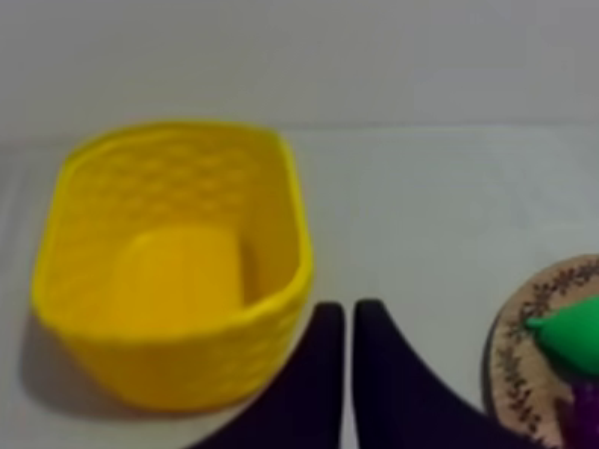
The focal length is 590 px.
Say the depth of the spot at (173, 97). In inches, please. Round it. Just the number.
27
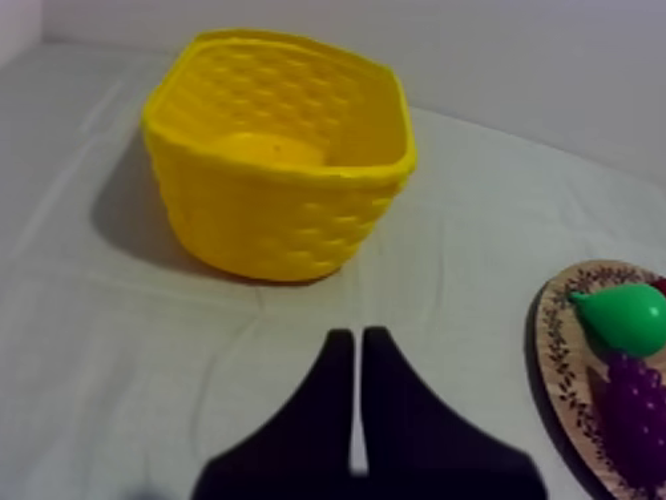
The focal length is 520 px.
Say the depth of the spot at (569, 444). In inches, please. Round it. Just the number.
13
